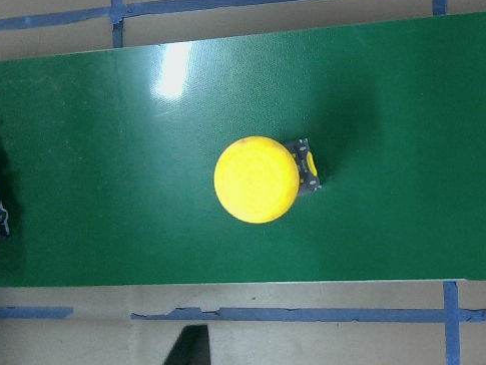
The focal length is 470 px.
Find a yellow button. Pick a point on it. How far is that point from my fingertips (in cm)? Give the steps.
Where the fingertips would meet: pixel (347, 332), depth ≈ 16.0 cm
Yellow button: pixel (256, 169), depth ≈ 21.2 cm
Forward = object depth - fingertip depth = 21.2 - 16.0 = 5.2 cm
Right of the fingertips ≈ -3.8 cm
Down from the fingertips ≈ -5.5 cm
Distance = √(forward² + right² + down²) = √(5.2² + (-3.8)² + (-5.5)²) = 8.5 cm
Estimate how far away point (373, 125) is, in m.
0.270
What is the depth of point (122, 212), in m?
0.296
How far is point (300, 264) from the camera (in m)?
0.279
